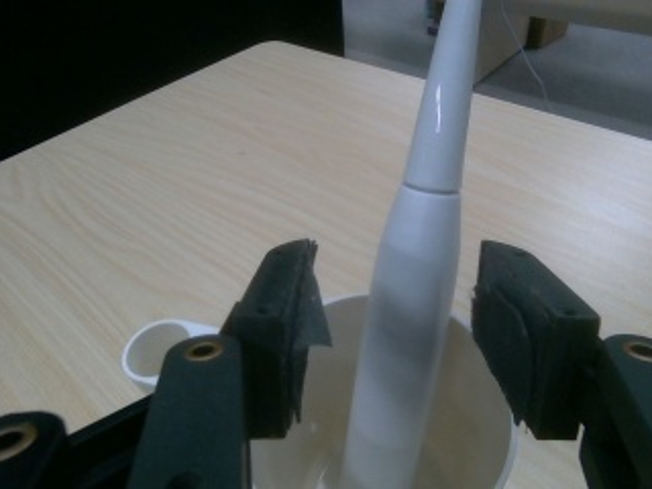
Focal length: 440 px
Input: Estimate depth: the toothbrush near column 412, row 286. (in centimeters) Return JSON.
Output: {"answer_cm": 11.4}
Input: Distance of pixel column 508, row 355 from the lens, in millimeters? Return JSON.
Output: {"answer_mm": 82}
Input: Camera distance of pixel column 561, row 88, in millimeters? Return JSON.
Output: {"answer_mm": 1596}
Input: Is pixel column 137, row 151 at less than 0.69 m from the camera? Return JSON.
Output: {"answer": true}
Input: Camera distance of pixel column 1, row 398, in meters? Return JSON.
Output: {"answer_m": 0.249}
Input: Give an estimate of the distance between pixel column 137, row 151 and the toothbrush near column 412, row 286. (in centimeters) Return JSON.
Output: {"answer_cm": 36.8}
